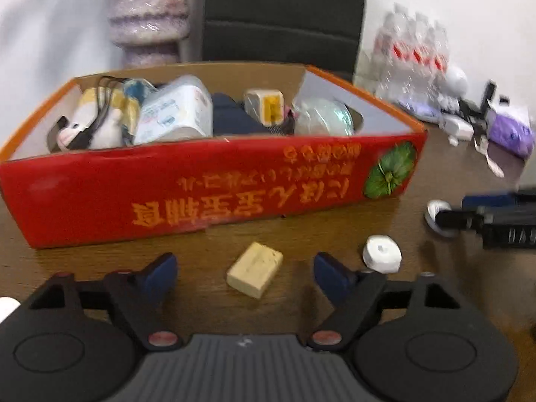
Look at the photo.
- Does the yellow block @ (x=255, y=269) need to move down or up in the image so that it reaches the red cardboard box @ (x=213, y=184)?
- Up.
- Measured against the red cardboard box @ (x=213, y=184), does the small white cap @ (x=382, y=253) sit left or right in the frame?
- Right.
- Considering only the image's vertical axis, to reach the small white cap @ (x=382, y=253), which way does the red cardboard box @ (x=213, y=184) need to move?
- Down.
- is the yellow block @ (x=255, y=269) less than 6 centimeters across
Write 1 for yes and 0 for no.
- 1
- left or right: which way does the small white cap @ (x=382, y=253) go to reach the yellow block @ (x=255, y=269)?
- Left.
